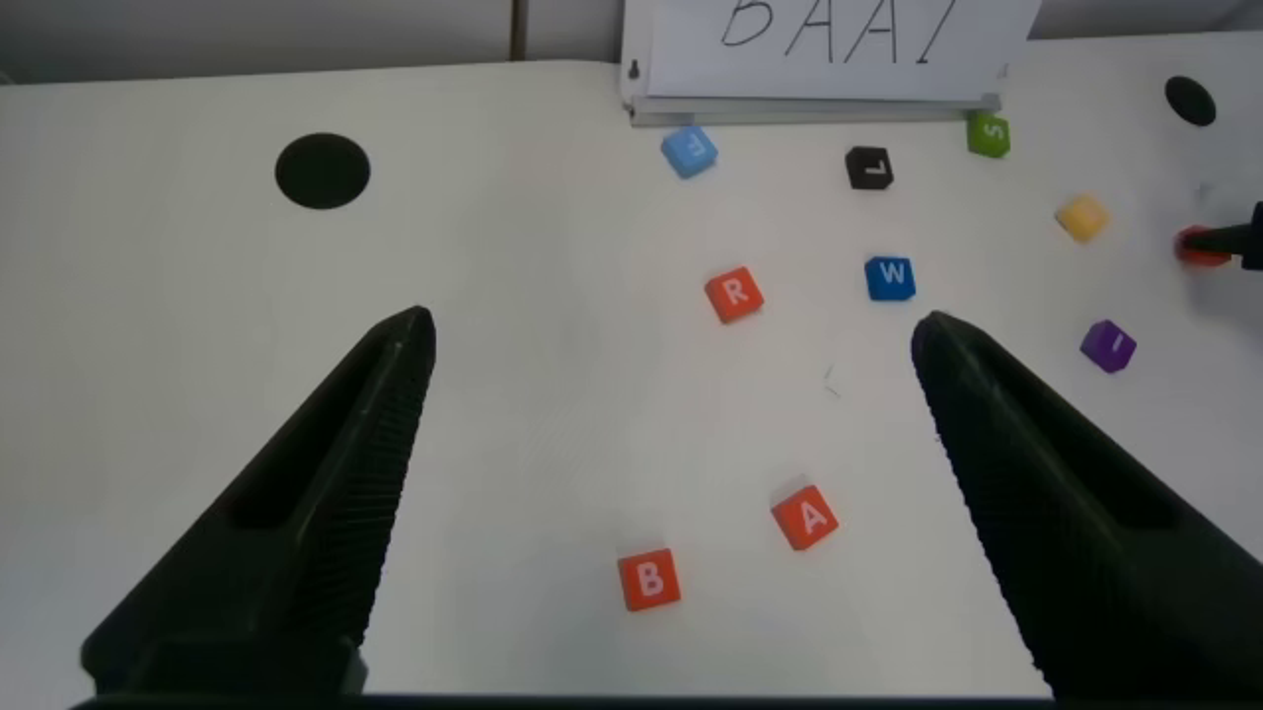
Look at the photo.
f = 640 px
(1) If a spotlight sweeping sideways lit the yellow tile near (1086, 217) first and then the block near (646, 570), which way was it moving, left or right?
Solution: left
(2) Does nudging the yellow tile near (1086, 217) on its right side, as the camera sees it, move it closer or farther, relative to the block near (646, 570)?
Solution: closer
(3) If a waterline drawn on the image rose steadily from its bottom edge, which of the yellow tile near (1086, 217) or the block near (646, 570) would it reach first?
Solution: the block
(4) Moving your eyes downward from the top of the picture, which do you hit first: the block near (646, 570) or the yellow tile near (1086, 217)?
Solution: the yellow tile
